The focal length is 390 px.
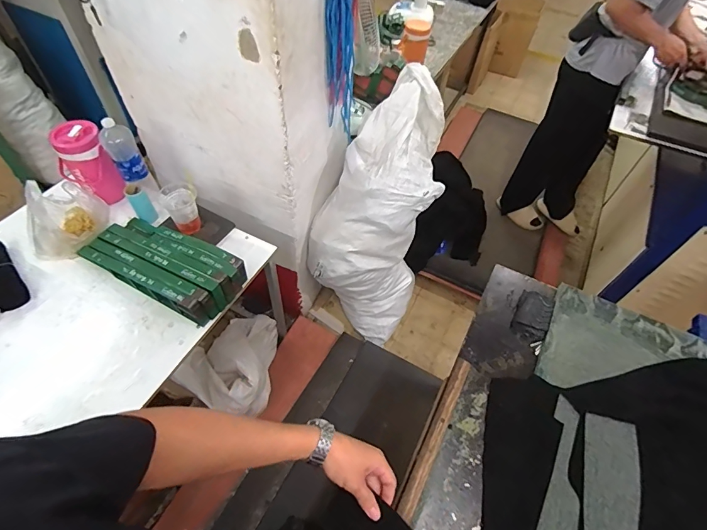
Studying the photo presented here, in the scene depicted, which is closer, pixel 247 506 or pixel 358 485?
pixel 358 485

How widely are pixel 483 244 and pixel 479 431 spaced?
144.6 cm

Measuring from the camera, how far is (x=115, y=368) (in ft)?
3.389

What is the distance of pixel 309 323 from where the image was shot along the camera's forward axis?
6.019 feet

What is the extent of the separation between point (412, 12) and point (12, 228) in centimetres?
216.8

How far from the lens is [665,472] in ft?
2.062

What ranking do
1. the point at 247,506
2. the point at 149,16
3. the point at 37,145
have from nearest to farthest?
the point at 149,16 < the point at 247,506 < the point at 37,145

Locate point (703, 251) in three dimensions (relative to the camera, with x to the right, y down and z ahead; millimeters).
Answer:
(1240, -48, 1384)

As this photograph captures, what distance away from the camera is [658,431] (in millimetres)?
676

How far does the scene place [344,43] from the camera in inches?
44.42

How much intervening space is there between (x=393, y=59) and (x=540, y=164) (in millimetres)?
858

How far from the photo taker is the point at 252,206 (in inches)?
56.07

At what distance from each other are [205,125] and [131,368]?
0.754m

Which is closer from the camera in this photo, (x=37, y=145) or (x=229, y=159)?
(x=229, y=159)

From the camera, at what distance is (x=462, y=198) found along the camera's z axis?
6.238ft

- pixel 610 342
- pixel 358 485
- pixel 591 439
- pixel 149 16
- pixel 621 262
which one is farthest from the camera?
pixel 621 262

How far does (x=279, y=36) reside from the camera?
0.899 metres

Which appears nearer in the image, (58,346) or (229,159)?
(58,346)

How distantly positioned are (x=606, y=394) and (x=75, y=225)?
4.857 feet

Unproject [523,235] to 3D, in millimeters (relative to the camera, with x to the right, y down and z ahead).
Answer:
(915, -157, 2099)

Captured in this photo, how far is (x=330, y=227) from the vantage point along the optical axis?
1467 mm

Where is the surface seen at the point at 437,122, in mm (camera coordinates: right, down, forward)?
(308, -525, 1438)

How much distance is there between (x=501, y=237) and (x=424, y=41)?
1.033m
